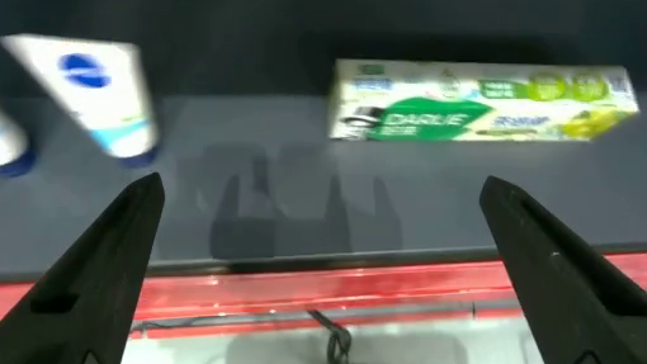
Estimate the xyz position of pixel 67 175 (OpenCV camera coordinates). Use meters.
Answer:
(-0.189, -0.005, 0.297)

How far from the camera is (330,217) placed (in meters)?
0.313

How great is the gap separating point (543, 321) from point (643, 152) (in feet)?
1.158

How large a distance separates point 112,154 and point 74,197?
0.137 feet

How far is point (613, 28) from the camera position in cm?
41.8

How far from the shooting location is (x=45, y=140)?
0.304m

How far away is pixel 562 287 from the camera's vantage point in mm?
92

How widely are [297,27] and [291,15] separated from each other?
0.013 meters

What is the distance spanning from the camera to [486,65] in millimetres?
314

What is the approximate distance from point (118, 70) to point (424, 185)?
0.228 metres

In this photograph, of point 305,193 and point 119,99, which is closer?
point 119,99

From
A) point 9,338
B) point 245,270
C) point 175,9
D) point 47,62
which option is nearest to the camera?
point 9,338

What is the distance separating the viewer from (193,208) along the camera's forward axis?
300 mm

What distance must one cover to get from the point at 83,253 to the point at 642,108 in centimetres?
45.5

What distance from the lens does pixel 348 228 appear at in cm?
31.1

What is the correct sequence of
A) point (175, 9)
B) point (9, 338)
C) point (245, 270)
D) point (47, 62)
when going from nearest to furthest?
1. point (9, 338)
2. point (47, 62)
3. point (245, 270)
4. point (175, 9)

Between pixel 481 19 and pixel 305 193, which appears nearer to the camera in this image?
pixel 305 193

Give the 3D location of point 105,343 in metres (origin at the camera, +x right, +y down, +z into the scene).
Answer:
(-0.046, 0.034, 0.084)

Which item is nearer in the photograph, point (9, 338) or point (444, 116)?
point (9, 338)

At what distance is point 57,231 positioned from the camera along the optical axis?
282 millimetres

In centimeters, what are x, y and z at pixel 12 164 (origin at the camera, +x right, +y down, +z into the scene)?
(-21.7, -1.3, 27.7)

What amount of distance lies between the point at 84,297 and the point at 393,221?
0.261 metres

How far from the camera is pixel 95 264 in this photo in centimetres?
8.6
